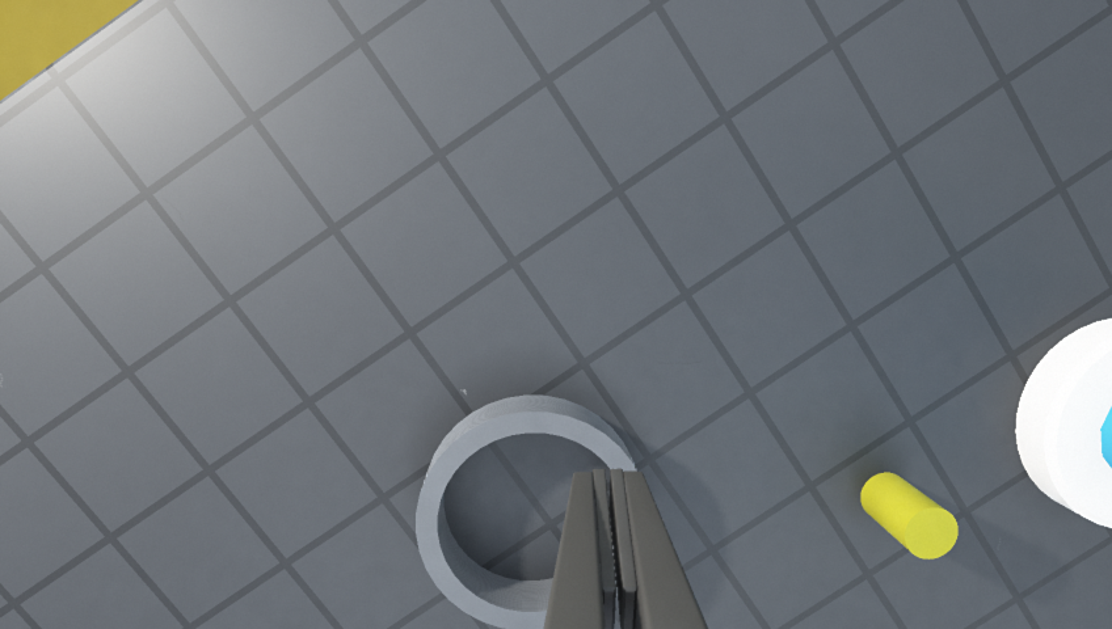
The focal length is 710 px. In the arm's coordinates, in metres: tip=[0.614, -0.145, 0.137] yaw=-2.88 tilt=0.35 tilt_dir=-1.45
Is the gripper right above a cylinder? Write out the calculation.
Cylinder: at (909, 515)
Going straight down, the gripper lands at: (560, 335)
Error right in the image ≈ 0.135 m
Error up in the image ≈ -0.068 m
Image right, in the arm's axes = (cos(yaw), sin(yaw)) = (cos(-2.88), sin(-2.88)) = (-0.966, -0.259)
Image up, in the arm's axes = (-sin(yaw), cos(yaw)) = (0.259, -0.966)
Move = error right * image right + error up * image up = 0.135 * (-0.966, -0.259) + (-0.068) * (0.259, -0.966) = (-0.148, 0.031) m
New position = tip + move = (0.614, -0.145) + (-0.148, 0.031) = (0.466, -0.114) m
Length of the move = sqrt((-0.148)^2 + 0.031^2) = 0.151 m
Lined up (within 0.02 m)? 0.151 >= 0.02, so no
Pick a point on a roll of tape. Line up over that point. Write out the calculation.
Roll of tape: at (434, 528)
Going straight down, the gripper lands at: (560, 335)
Error right in the image ≈ -0.052 m
Error up in the image ≈ -0.073 m
Image right, in the arm's axes = (cos(yaw), sin(yaw)) = (cos(-2.88), sin(-2.88)) = (-0.966, -0.259)
Image up, in the arm's axes = (-sin(yaw), cos(yaw)) = (0.259, -0.966)
Move = error right * image right + error up * image up = -0.052 * (-0.966, -0.259) + (-0.073) * (0.259, -0.966) = (0.031, 0.084) m
New position = tip + move = (0.614, -0.145) + (0.031, 0.084) = (0.645, -0.061) m
Length of the move = sqrt(0.031^2 + 0.084^2) = 0.090 m
Lined up before the move (within 0.02 m)? 0.090 >= 0.02, so no
